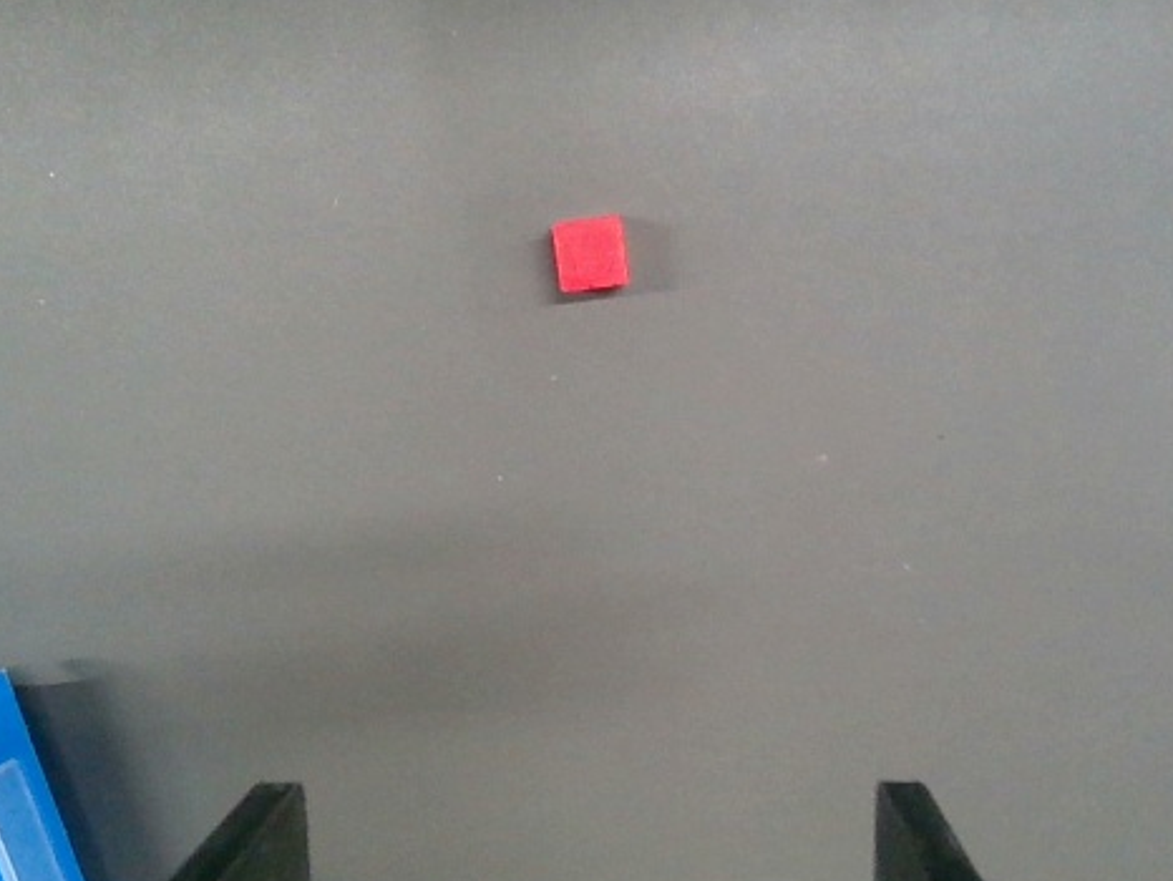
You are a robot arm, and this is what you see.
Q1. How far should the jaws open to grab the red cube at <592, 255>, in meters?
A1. ~0.04 meters.

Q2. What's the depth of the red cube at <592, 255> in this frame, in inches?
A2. ~21 inches.

